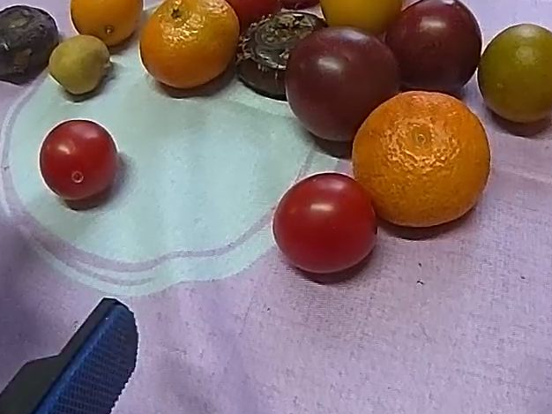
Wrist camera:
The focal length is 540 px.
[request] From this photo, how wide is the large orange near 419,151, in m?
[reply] ~0.043 m
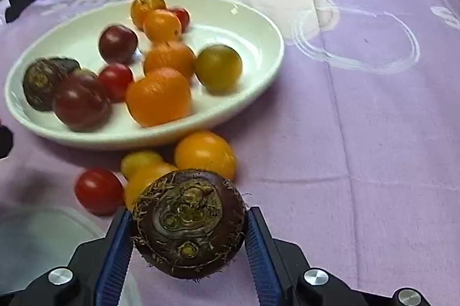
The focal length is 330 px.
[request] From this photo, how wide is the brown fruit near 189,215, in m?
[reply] ~0.037 m
